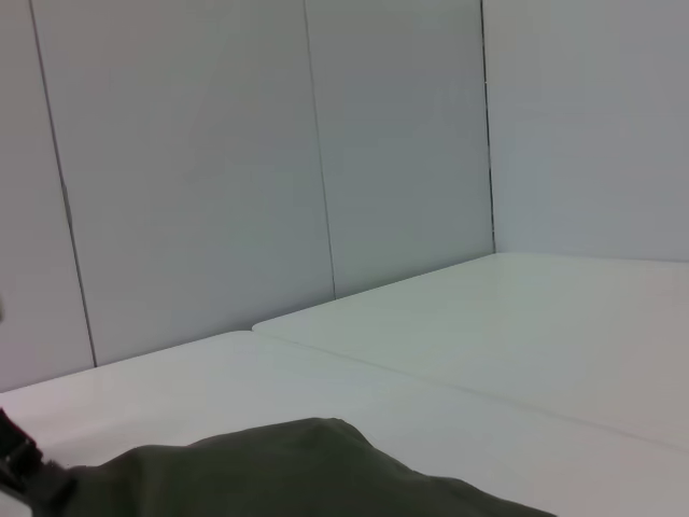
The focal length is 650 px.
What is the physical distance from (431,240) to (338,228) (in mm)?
219

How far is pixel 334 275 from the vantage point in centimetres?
107.6

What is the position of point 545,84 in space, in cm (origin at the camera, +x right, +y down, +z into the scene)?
(34.1, -30.9, 115.4)

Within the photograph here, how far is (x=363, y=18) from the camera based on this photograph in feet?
3.492

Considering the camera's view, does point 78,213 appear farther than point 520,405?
Yes

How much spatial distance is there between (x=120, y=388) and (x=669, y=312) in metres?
0.651

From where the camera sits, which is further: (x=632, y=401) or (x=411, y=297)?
(x=411, y=297)

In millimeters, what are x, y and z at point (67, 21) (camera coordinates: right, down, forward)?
(-337, -284, 783)

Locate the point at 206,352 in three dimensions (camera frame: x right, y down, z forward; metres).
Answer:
(-0.187, 0.120, 0.846)

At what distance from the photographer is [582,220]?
115.8 centimetres

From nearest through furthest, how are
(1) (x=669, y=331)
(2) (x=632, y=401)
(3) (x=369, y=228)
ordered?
(2) (x=632, y=401), (1) (x=669, y=331), (3) (x=369, y=228)

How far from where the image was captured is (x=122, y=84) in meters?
0.830

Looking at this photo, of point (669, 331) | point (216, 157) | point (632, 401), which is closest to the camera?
point (632, 401)

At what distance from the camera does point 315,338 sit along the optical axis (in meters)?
0.854

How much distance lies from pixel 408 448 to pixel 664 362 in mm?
292

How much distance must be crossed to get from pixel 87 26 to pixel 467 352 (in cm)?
59.7

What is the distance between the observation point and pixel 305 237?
3.383 feet

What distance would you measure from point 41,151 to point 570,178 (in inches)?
33.14

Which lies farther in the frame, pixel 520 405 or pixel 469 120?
pixel 469 120

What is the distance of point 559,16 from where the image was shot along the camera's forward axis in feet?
3.649

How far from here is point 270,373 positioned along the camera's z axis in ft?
2.409

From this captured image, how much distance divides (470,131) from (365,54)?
0.921ft

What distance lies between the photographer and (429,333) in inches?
32.26
